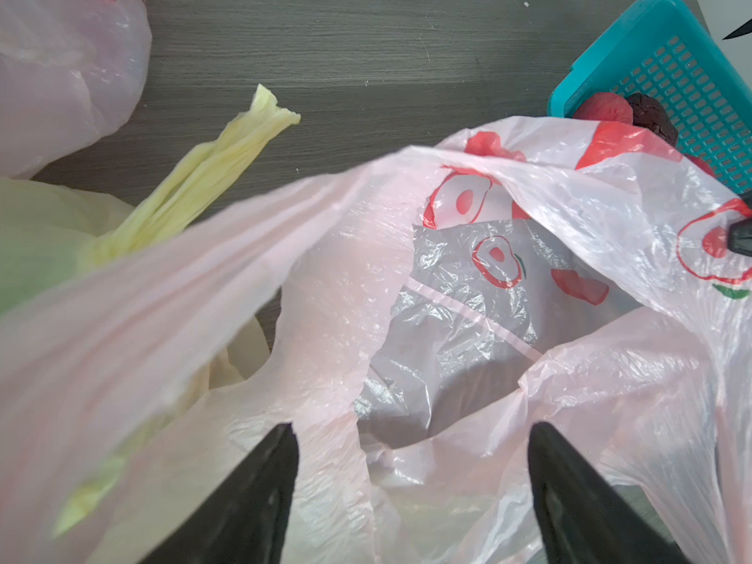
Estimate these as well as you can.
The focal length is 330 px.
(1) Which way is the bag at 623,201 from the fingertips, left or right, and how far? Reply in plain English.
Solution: Relative to the jaws, the side-to-side position of the bag at 623,201 is 4.7 in right.
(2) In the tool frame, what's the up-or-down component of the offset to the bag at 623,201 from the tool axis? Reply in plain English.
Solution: On the wrist cam picture, the bag at 623,201 is away from where the fingers aim, vertically, by 1.3 in up.
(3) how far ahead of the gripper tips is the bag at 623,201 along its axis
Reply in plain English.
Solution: The fingertips would draw even with the bag at 623,201 after a forward move of 4.4 in.
